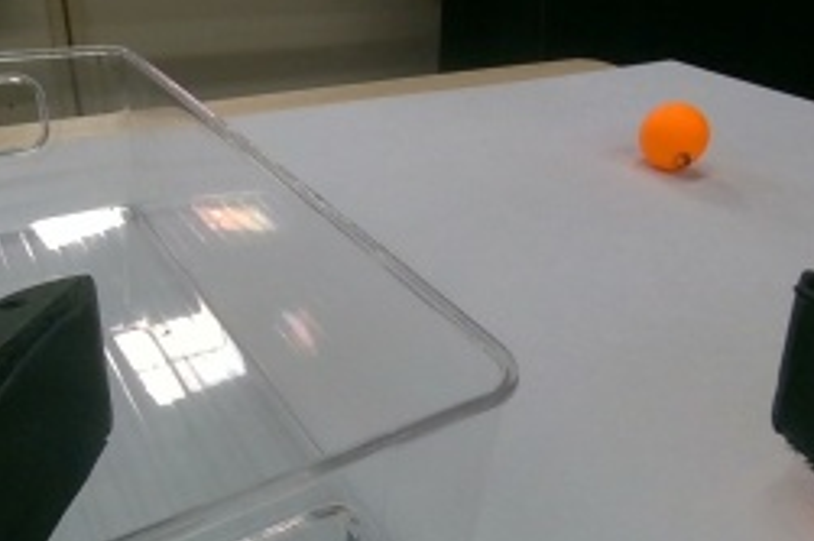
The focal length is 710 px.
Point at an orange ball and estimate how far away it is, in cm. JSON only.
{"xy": [676, 134], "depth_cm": 41.5}
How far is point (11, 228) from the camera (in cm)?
31.4
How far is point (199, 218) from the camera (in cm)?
25.6
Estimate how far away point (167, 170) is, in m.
0.275
